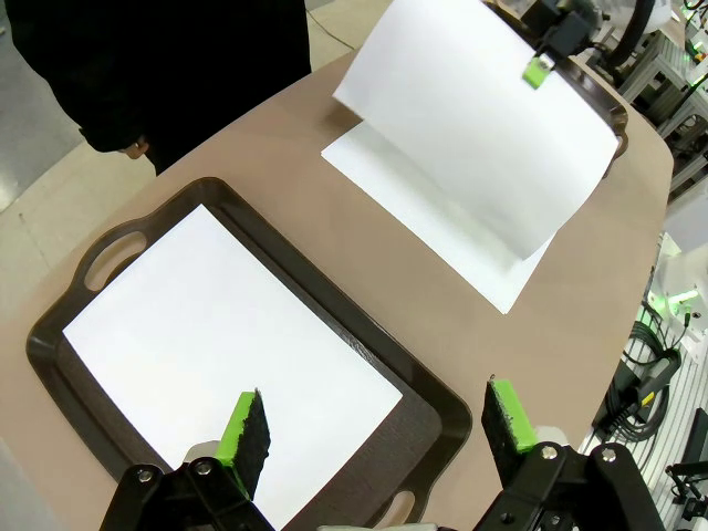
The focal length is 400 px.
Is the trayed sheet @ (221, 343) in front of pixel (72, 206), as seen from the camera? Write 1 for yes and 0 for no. 1
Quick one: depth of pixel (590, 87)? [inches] 25.6 in.
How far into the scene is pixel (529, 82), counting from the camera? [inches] Around 14.0 in.
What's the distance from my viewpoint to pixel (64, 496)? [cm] Estimated at 28.1 cm.
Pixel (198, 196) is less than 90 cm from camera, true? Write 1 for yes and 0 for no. 1
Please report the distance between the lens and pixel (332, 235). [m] I'd say 0.440 m.
